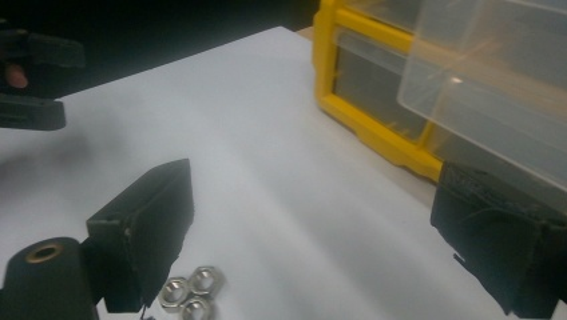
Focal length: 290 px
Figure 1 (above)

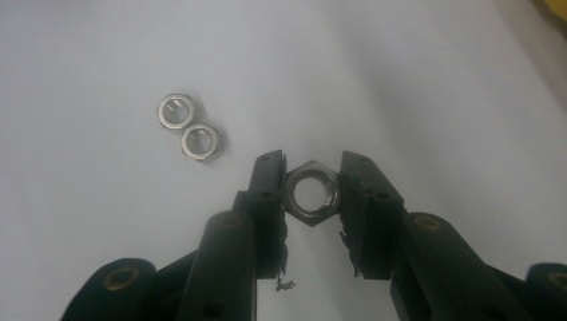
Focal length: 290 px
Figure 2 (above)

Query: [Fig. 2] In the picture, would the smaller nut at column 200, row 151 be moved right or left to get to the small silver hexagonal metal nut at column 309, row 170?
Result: Right.
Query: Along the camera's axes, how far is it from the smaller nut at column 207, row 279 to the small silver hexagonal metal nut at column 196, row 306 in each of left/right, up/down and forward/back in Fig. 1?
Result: 0.005 m left; 0.014 m down; 0.014 m back.
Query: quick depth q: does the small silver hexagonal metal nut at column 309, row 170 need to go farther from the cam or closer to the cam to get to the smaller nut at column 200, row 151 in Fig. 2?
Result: Farther.
